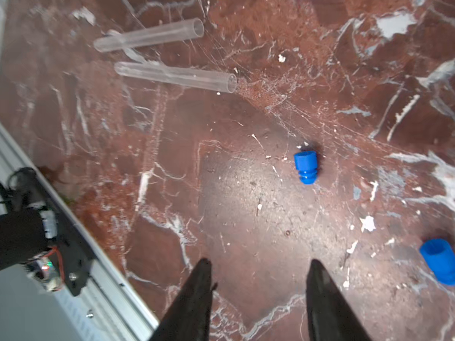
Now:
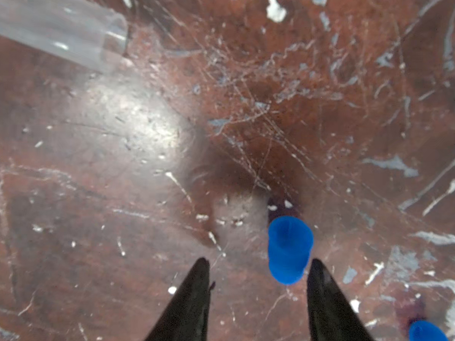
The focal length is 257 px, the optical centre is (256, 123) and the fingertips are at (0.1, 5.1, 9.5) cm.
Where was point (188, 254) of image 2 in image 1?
[265, 179]
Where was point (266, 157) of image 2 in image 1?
[290, 119]
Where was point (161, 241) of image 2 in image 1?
[252, 173]
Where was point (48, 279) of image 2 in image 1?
[209, 200]
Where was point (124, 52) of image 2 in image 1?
[236, 87]
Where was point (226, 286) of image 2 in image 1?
[285, 202]
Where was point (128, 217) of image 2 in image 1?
[240, 160]
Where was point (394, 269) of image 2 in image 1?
[386, 186]
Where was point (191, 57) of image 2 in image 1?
[256, 83]
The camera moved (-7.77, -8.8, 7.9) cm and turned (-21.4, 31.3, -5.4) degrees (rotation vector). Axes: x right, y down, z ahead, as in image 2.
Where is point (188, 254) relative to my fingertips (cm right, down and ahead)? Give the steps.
Same point in image 1: (265, 179)
Lens distortion: small
Without the rotation = (265, 179) rotated by (21.4, -31.3, 5.4) degrees = (110, 73)
Parallax in y = 73 − 254 = -181 px
Pixels from centre = 73 − 123 = -50 px
Depth = (focal length × move down − pixels from centre × move ahead) / parallax = (257 × (-8.8) − (-50) × 7.9) / (-181) = (-2261.6 − (-395)) / (-181) = -1866.6 / (-181) = 10.3 cm
Right of the camera ≈ -2.7 cm
Down from the camera ≈ 4.9 cm
From the fingertips = (right, down, depth) − fingertips = (-2.7, 4.9, 10.3) − (0.1, 5.1, 9.5) = (-2.8, -0.2, 0.8) cm
If I closed now, would that point be between the fingertips? maybe
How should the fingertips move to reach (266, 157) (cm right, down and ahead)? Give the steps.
Same point in image 1: (290, 119)
Lens distortion: small
Without the rotation = (290, 119) rotated by (21.4, -31.3, 5.4) degrees = (143, 6)
Parallax in y = 6 − 157 = -151 px
Pixels from centre = 6 − 123 = -117 px
Depth = (focal length × move down − pixels from centre × move ahead) / parallax = (257 × (-8.8) − (-117) × 7.9) / (-151) = (-2261.6 − (-924.3)) / (-151) = -1337.3 / (-151) = 8.9 cm
Right of the camera = (x − centre x) × depth / focal length = (266 − 256) × 8.9 / 257 = 0.3 cm
Down from the camera = (y − centre y) × depth / focal length = (157 − 123) × 8.9 / 257 = 1.2 cm
From the fingertips = (right, down, depth) − fingertips = (0.3, 1.2, 8.9) − (0.1, 5.1, 9.5) = (0.2, -3.9, -0.6) cm
If I closed now, would that point be between the fingertips? no
